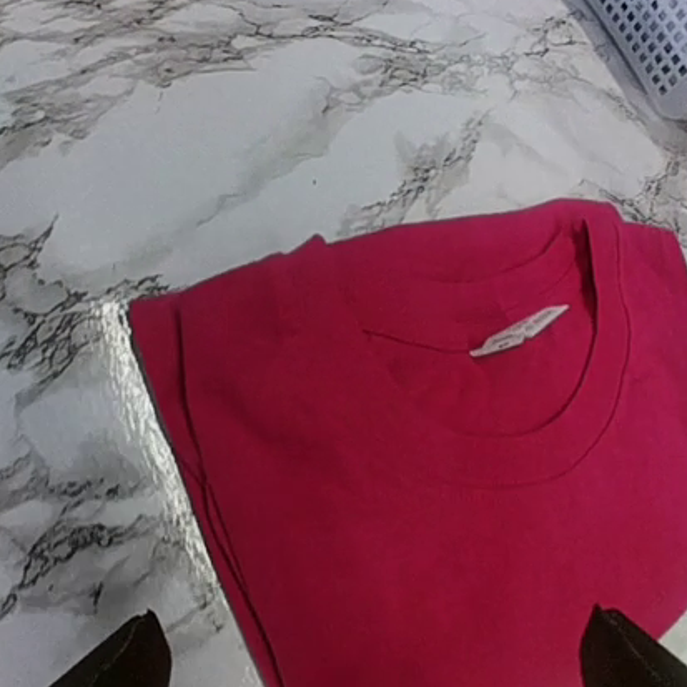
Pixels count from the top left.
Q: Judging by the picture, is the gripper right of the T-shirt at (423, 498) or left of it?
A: left
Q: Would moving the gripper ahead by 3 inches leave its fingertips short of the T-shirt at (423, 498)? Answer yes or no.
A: yes
